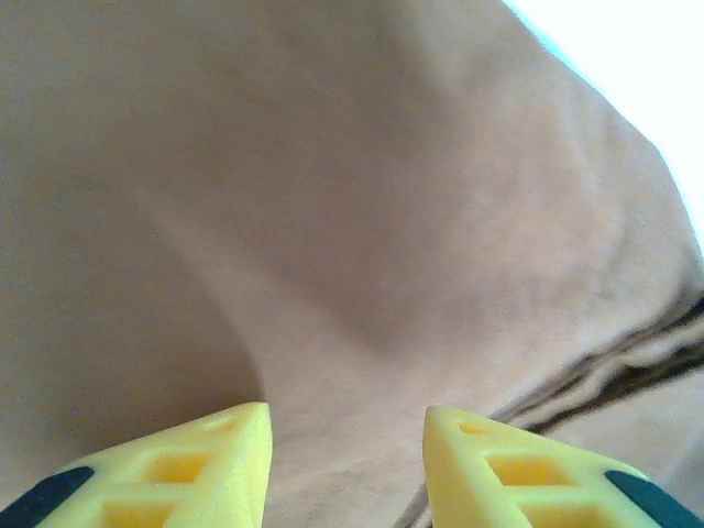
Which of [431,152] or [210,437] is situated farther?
[431,152]

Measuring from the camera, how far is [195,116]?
0.268 ft

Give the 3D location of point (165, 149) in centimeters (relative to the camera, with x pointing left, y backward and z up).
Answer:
(3.4, -8.1, 2.2)

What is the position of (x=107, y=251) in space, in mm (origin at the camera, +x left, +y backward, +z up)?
(44, -80, 3)

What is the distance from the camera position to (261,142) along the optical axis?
8.8 centimetres

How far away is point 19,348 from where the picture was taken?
0.077 metres

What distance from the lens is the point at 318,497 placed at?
0.126 m

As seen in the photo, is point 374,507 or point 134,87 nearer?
point 134,87

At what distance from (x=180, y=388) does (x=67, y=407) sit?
0.069 feet

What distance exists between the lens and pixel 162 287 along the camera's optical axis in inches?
3.40

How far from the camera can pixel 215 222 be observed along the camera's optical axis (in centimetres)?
8.8

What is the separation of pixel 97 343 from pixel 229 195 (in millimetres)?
39

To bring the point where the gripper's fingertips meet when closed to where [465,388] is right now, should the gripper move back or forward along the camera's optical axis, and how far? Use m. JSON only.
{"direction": "forward", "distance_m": 0.038}

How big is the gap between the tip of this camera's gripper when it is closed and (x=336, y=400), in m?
0.019

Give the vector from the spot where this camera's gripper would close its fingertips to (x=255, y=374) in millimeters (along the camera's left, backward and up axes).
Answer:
(21, -6, 10)

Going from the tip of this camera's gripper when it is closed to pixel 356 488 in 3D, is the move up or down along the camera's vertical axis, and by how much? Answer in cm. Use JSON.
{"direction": "down", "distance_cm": 3.3}

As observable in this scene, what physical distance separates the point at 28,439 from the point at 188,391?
0.030 metres

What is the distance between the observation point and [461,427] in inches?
3.12

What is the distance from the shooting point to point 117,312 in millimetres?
83

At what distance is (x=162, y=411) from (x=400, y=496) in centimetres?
8.8

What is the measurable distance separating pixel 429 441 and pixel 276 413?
0.038 meters

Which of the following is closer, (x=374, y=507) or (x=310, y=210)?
(x=310, y=210)

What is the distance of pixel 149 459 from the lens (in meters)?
0.069

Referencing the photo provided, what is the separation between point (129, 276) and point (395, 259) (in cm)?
6.0

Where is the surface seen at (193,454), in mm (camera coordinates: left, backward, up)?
(25, -71, -31)
